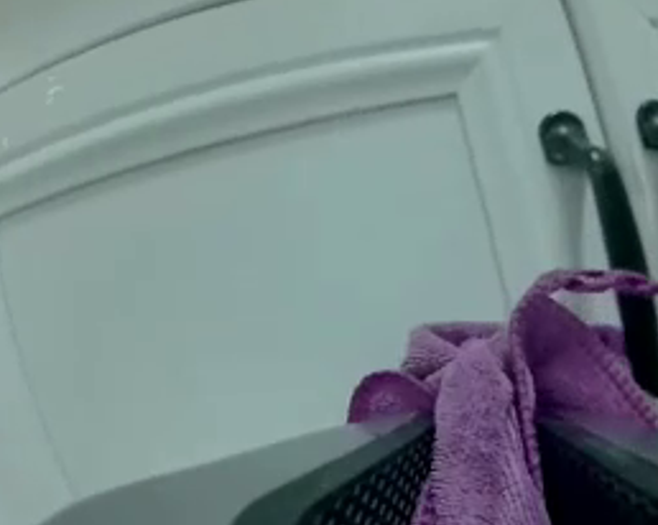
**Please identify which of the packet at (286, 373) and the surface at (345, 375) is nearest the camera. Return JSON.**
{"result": null}

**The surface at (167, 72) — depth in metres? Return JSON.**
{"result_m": 0.132}

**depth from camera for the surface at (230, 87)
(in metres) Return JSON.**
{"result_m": 0.127}

